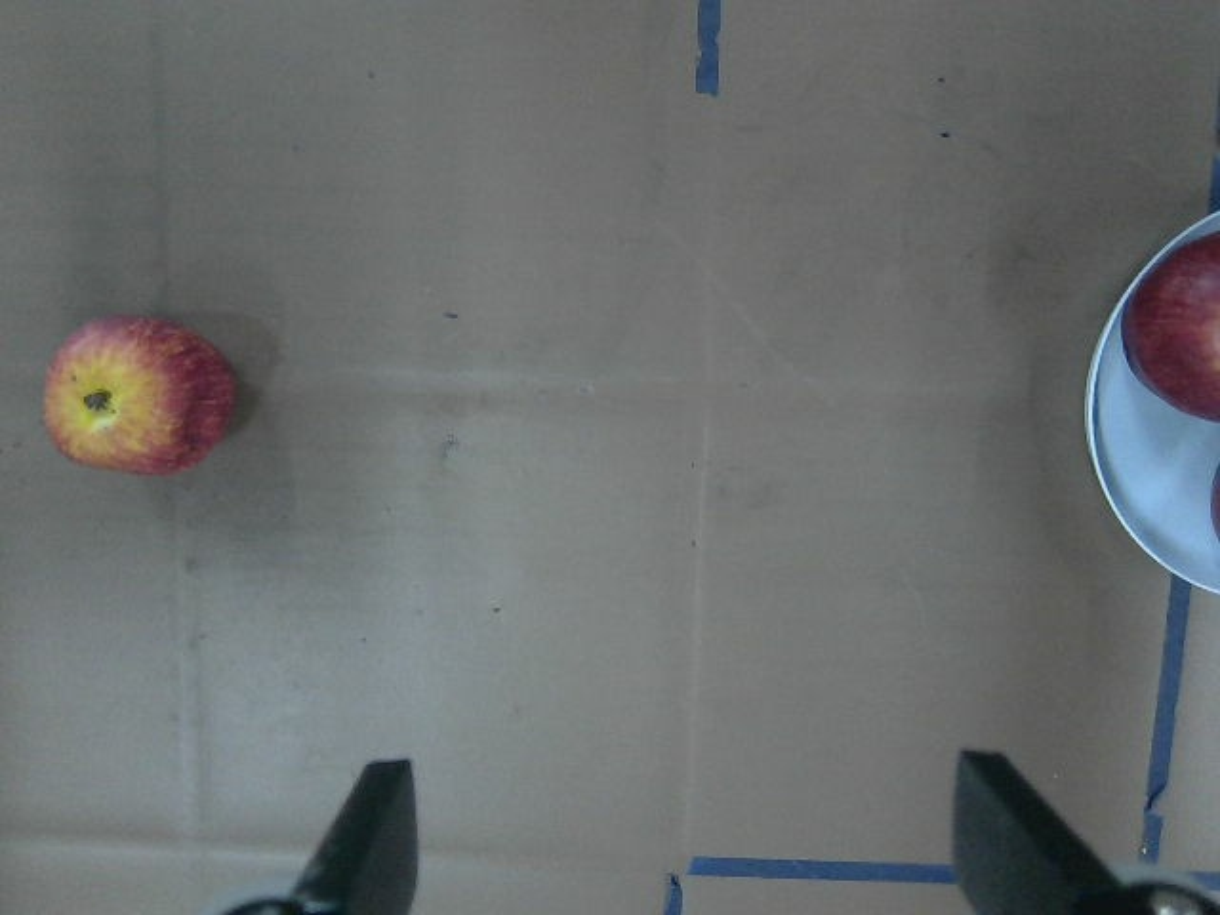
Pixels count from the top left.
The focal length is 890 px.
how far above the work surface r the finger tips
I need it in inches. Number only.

10.3

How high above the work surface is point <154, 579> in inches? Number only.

0.0

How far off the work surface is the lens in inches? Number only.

16.3

